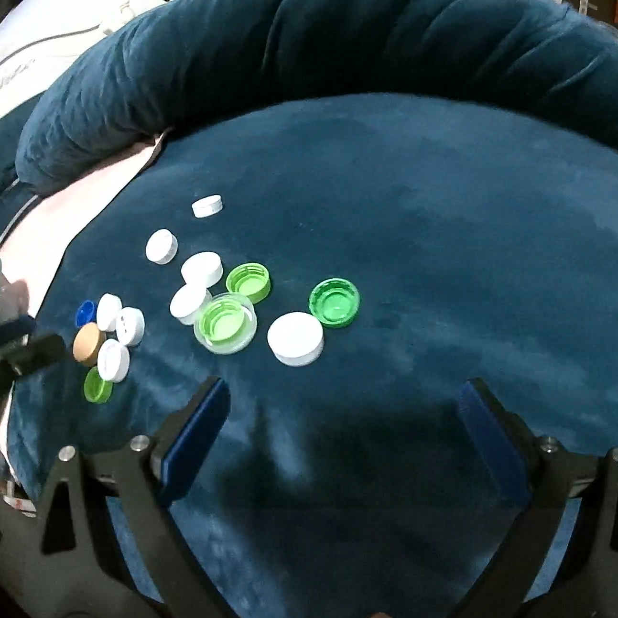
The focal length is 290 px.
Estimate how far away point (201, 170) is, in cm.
29.4
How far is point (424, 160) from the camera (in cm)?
24.5
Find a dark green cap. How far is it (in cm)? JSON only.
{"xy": [335, 302], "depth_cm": 17.5}
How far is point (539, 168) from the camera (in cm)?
22.9
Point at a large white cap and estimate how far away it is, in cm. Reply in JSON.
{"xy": [295, 338], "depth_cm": 15.7}
